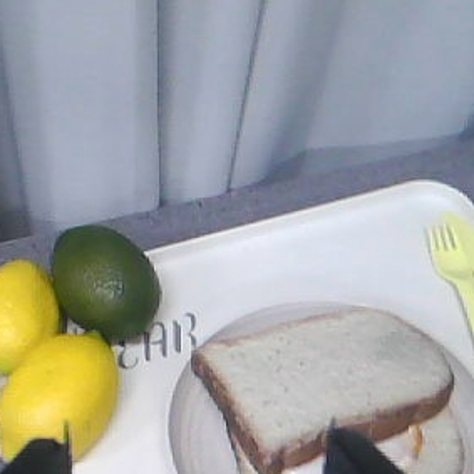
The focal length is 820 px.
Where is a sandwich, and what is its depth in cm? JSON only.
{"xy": [352, 365], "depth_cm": 49.2}
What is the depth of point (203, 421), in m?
0.523
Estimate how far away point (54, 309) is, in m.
0.520
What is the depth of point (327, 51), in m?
0.609
